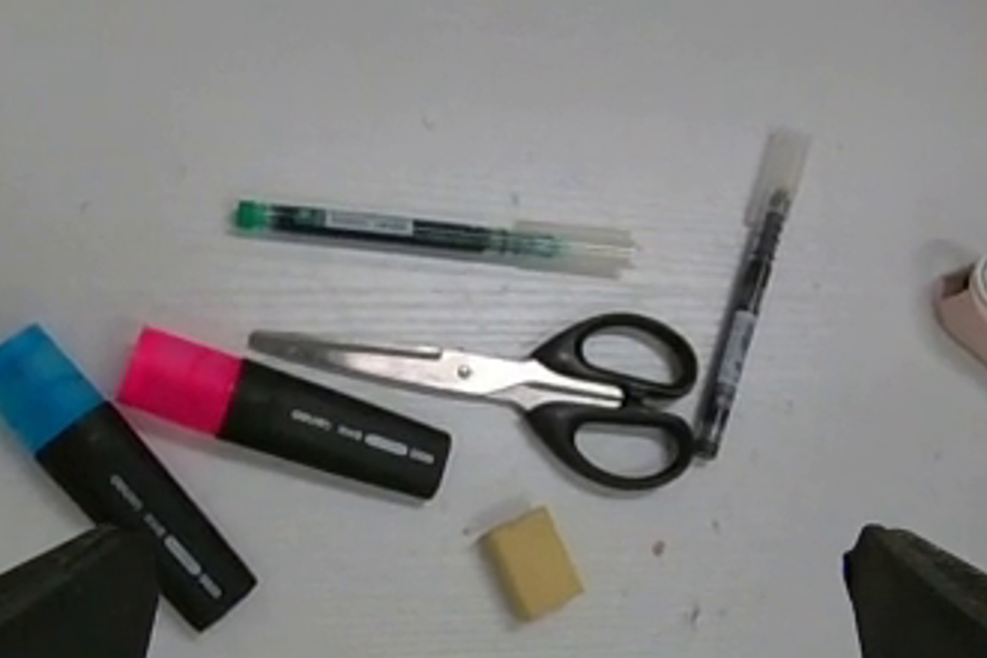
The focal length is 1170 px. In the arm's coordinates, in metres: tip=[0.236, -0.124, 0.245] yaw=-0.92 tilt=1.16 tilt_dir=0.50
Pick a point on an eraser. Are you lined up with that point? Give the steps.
Eraser: at (527, 554)
Where the gripper would land if lowered vertically: (288, 652)
Error right in the image ~ 0.075 m
Error up in the image ~ 0.032 m
Image right, in the arm's axes = (cos(yaw), sin(yaw)) = (cos(-0.92), sin(-0.92)) = (0.606, -0.796)
Image up, in the arm's axes = (-sin(yaw), cos(yaw)) = (0.796, 0.606)
Move = error right * image right + error up * image up = 0.075 * (0.606, -0.796) + 0.032 * (0.796, 0.606) = (0.071, -0.040) m
New position = tip + move = (0.236, -0.124) + (0.071, -0.040) = (0.307, -0.164) m
Distance to move = sqrt(0.071**2 + (-0.040)**2) = 0.081 m
Lined up (within 0.02 m)? 0.081 >= 0.02, so no
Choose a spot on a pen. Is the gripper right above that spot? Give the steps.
Pen: at (782, 168)
Where the gripper would land if lowered vertically: (288, 652)
Error right in the image ~ 0.183 m
Error up in the image ~ 0.190 m
Image right, in the arm's axes = (cos(yaw), sin(yaw)) = (cos(-0.92), sin(-0.92)) = (0.606, -0.796)
Image up, in the arm's axes = (-sin(yaw), cos(yaw)) = (0.796, 0.606)
Move = error right * image right + error up * image up = 0.183 * (0.606, -0.796) + 0.190 * (0.796, 0.606) = (0.262, -0.031) m
New position = tip + move = (0.236, -0.124) + (0.262, -0.031) = (0.498, -0.155) m
Distance to move = sqrt(0.262**2 + (-0.031)**2) = 0.264 m
Lined up (within 0.02 m)? 0.264 >= 0.02, so no
